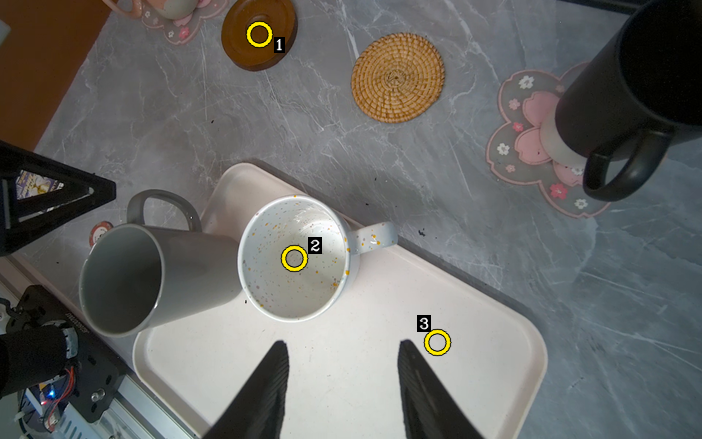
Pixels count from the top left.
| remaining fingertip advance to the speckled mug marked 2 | 0.163 m. |
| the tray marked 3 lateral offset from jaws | Right 0.096 m. |
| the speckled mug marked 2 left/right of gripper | Left. |
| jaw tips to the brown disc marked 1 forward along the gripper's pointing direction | 0.344 m. |
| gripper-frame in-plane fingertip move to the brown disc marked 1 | Left 0.110 m; up 0.140 m. |
